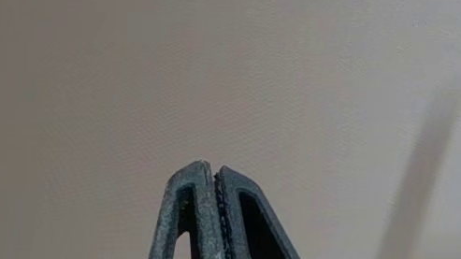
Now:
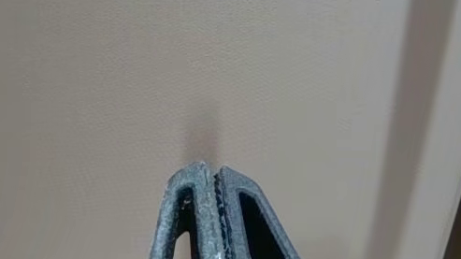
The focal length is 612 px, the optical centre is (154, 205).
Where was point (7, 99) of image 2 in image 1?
[262, 72]
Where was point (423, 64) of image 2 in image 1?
out of view
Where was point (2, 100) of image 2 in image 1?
[257, 73]
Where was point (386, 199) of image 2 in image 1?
out of view
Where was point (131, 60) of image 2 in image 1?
[394, 38]
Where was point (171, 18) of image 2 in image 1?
out of view
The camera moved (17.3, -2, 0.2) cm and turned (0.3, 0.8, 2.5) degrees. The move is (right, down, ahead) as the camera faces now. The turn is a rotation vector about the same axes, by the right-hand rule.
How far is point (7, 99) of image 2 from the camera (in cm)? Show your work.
Match in image 1: (262, 72)
Lens distortion: small
Without the rotation = (262, 72) rotated by (-0.3, -0.8, -2.5) degrees = (247, 71)
Shift in x = 247 - 7 = 240 px
Pixels from centre = 247 - 154 = 93 px
Depth = (focal length × move right - pixels from centre × move ahead) / shift = (612 × 17.3 - 93 × 0.2) / 240 = (10587.6 - 18.6) / 240 = 10569 / 240 = 44.0 cm
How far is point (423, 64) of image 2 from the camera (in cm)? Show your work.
Match in image 1: out of view, so can't triangulate
Depth ≈ 44.6 cm
